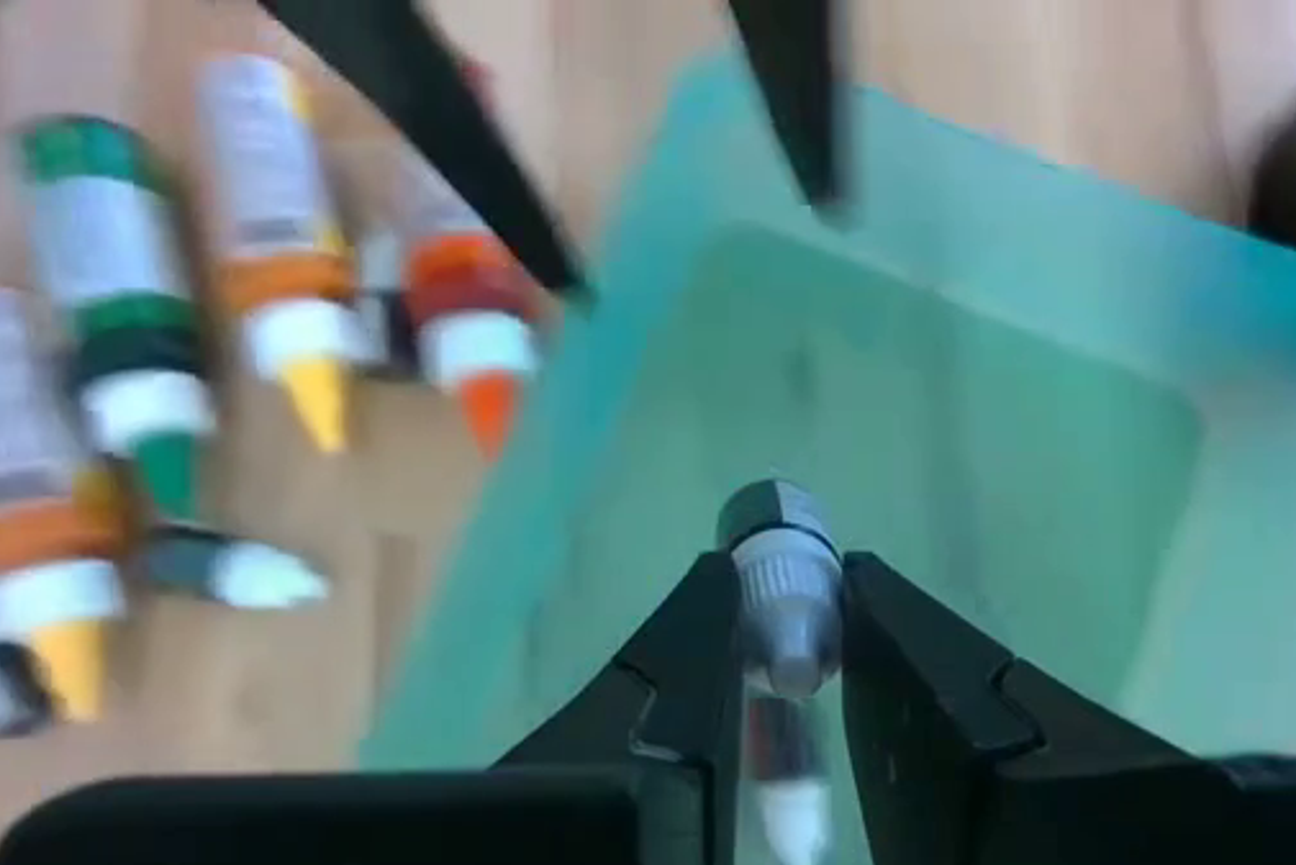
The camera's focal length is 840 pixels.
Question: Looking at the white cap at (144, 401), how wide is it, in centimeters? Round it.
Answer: 2

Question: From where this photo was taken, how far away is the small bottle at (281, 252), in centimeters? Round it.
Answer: 23

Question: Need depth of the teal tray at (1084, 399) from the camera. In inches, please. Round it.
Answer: 10

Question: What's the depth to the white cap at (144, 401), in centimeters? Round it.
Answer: 23

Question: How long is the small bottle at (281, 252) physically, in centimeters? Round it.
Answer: 12

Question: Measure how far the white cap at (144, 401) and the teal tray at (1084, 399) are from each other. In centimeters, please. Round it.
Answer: 27

